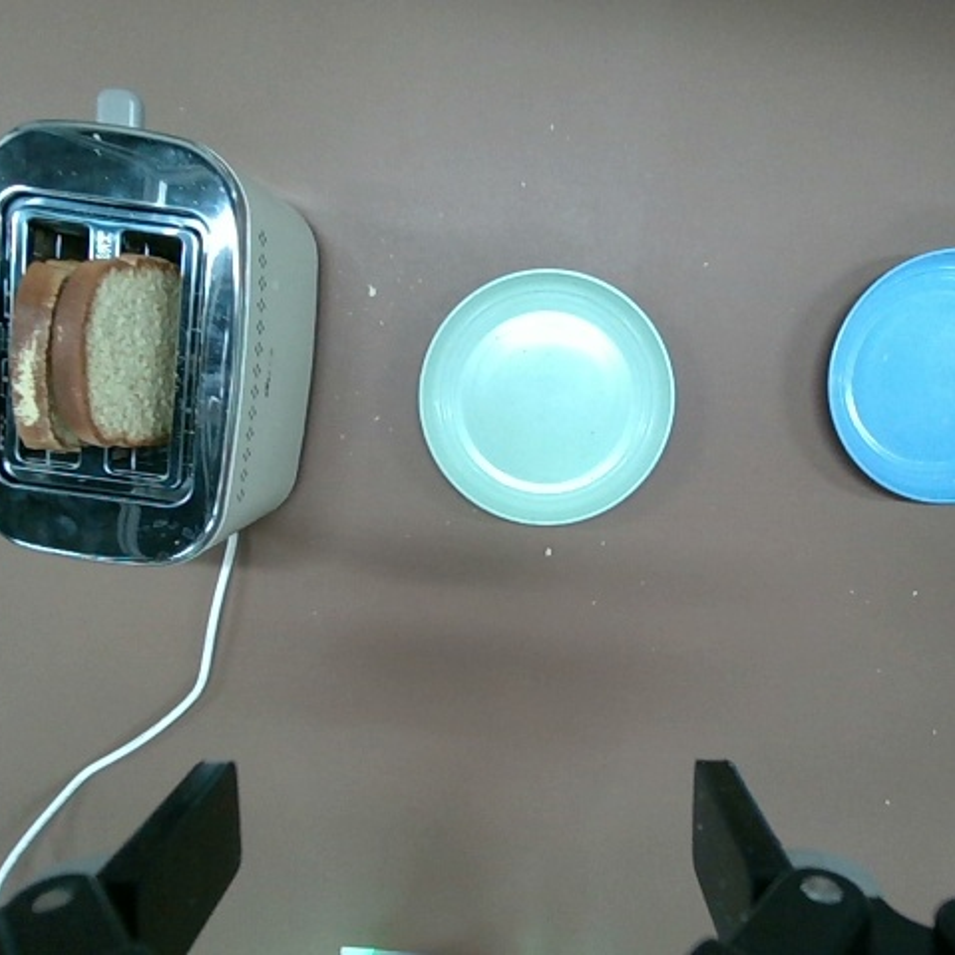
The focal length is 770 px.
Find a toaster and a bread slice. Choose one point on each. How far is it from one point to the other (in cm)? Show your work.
Toaster: pixel (106, 188), depth ≈ 42.2 cm
Bread slice: pixel (116, 329), depth ≈ 41.0 cm
Offset across the image ≈ 8.1 cm
Depth offset = 42.2 - 41.0 = 1.2 cm
Distance = sqrt(offset across the image^2 + depth offset^2) = sqrt(8.1^2 + 1.2^2) = 8.2 cm
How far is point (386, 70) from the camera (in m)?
0.585
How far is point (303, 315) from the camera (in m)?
0.567
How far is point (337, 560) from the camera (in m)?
0.644
